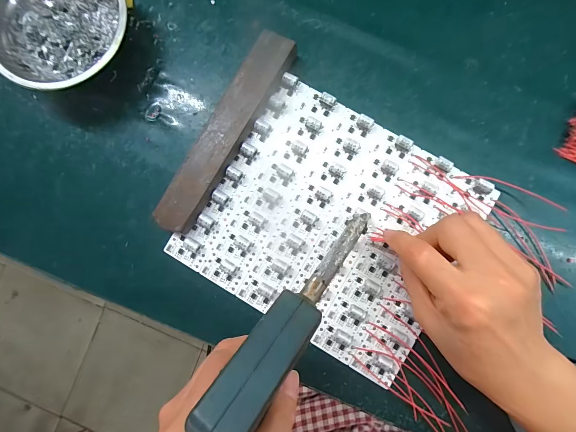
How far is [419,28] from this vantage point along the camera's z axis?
10.78 inches

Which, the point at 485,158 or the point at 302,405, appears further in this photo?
the point at 302,405

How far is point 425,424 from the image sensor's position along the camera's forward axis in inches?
9.97

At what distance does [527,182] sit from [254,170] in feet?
0.82

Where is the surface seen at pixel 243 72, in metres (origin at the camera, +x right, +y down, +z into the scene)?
(-0.040, -0.131, 0.263)

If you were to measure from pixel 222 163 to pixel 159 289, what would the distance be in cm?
13.4

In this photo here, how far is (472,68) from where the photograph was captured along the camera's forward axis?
0.27m

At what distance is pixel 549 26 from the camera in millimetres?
275

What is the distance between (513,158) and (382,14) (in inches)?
7.14

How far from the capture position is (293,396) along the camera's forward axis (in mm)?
191

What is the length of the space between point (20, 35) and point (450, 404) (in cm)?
51.4

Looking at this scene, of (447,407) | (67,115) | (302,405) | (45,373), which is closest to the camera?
(447,407)

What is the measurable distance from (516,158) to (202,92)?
0.982ft

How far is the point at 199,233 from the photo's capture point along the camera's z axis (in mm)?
270

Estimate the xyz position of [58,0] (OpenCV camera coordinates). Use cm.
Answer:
(-21.9, -20.6, 27.7)

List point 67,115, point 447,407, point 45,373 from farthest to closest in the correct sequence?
point 45,373 > point 67,115 > point 447,407

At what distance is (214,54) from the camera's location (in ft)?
0.92

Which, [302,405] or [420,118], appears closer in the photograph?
[420,118]

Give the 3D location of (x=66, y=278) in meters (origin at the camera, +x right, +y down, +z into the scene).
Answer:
(-0.210, 0.059, 0.274)

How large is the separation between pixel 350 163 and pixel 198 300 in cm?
19.1

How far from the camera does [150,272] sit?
273 mm

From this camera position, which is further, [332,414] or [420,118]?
[332,414]

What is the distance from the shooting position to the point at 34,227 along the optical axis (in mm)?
270
